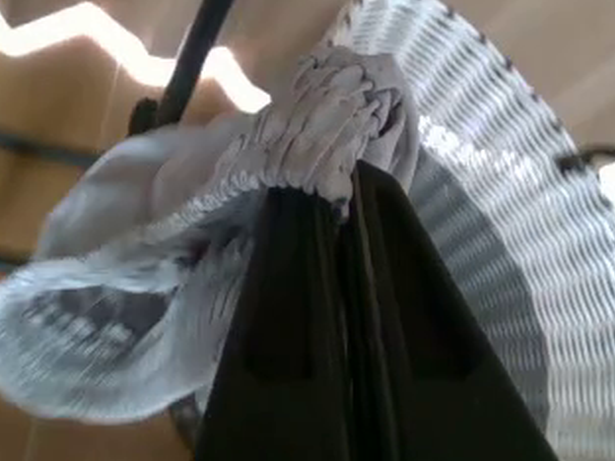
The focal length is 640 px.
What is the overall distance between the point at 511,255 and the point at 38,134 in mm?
595

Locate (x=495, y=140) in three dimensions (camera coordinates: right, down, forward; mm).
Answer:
(183, -87, 621)

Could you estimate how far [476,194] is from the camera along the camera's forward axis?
67.2cm

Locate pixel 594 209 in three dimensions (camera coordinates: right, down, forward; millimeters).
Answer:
(247, -18, 555)

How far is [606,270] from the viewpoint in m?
0.561

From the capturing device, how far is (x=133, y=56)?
0.867 metres

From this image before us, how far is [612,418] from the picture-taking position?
54.9 centimetres

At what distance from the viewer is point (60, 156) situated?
814 mm

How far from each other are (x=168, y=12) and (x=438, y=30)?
0.368m

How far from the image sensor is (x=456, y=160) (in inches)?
26.30

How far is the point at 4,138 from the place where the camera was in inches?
31.21

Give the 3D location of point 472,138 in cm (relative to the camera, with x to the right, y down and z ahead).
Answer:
(16.6, -9.2, 64.3)

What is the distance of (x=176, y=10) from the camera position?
0.785 meters

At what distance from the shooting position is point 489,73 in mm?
587
